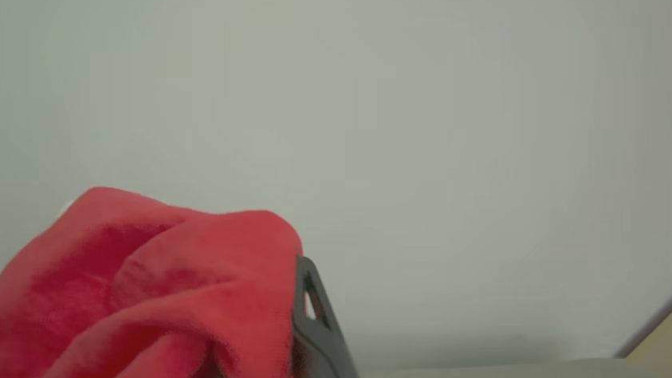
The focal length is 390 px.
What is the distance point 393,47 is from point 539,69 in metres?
0.159

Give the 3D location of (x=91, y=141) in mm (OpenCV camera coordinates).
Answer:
(-175, -35, 263)

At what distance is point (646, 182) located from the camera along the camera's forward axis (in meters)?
0.560

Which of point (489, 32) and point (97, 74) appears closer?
point (97, 74)

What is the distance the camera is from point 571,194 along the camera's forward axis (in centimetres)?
52.0

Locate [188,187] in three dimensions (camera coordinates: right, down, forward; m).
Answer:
(-0.120, -0.002, 0.305)

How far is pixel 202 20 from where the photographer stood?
0.847 feet

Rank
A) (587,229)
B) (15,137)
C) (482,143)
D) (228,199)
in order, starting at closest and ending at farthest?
(15,137) < (228,199) < (482,143) < (587,229)

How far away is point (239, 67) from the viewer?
279mm

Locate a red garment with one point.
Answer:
(127,340)

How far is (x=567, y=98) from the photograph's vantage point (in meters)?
0.426

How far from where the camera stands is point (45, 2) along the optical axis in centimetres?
22.1

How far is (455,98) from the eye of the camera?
361mm

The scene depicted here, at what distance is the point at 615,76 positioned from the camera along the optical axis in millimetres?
438

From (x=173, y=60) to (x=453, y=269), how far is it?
0.416 m

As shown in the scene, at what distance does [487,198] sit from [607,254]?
308mm

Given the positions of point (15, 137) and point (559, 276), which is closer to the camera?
point (15, 137)

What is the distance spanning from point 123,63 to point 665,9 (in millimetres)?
502
